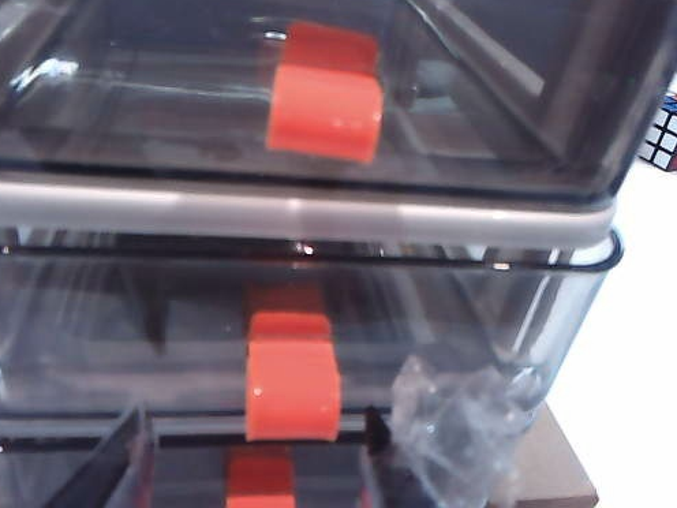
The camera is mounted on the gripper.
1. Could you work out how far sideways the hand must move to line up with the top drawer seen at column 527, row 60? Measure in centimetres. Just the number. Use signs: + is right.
4.6
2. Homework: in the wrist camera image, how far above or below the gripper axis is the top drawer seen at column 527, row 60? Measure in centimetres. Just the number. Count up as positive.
4.4
